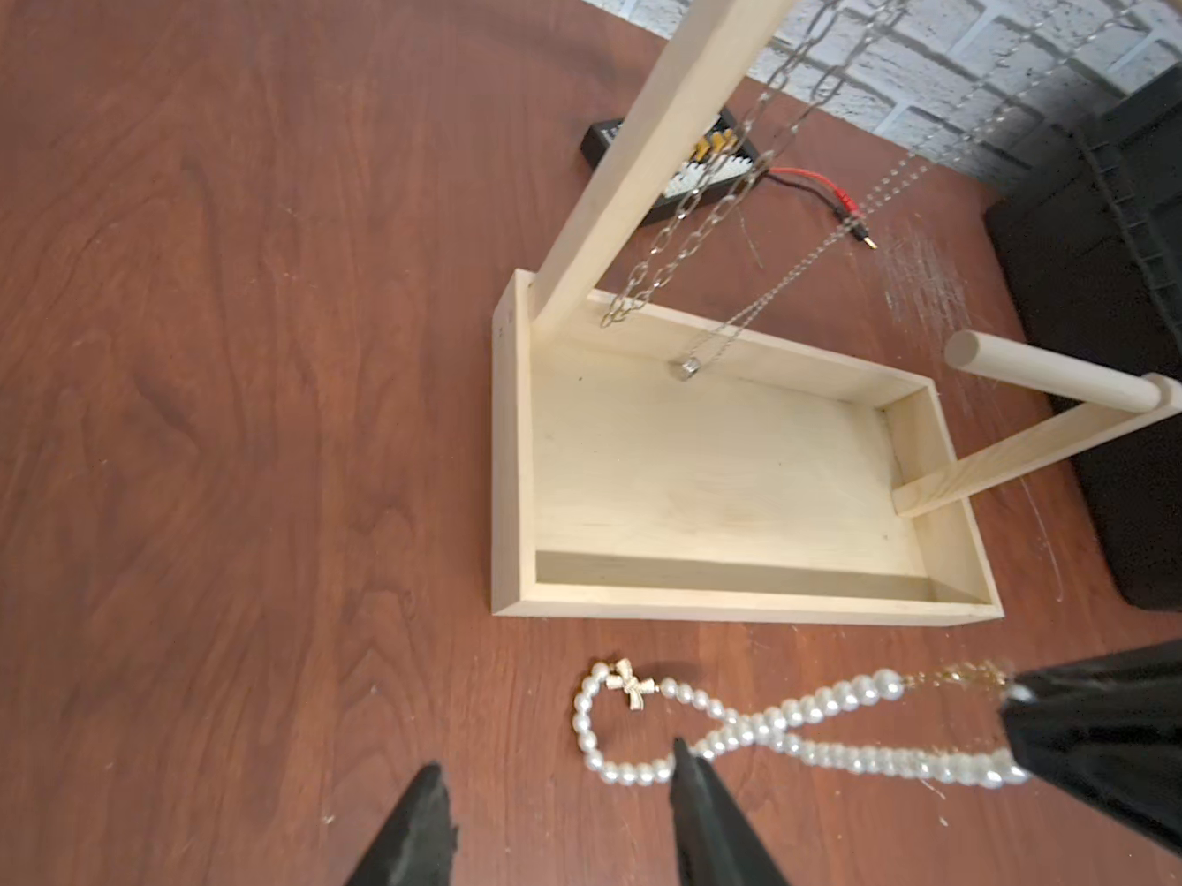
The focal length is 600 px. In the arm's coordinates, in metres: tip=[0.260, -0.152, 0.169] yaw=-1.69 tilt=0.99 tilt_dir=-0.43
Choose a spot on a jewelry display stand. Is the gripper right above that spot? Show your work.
Jewelry display stand: at (762, 489)
Going straight down, the gripper lands at: (395, 764)
Error right in the picture ≈ 0.195 m
Error up in the picture ≈ 0.132 m
Picture right, in the arm's axes = (cos(yaw), sin(yaw)) = (cos(-1.69), sin(-1.69)) = (-0.119, -0.993)
Picture up, in the arm's axes = (-sin(yaw), cos(yaw)) = (0.993, -0.119)
Move = error right · picture right + error up · picture up = 0.195 · (-0.119, -0.993) + 0.132 · (0.993, -0.119) = (0.108, -0.209) m
Target = tip + move = (0.260, -0.152) + (0.108, -0.209) = (0.368, -0.361) m
Length of the move = √(0.108² + (-0.209)²) = 0.235 m
Lined up (within 0.02 m)? 0.235 ≥ 0.02, so no
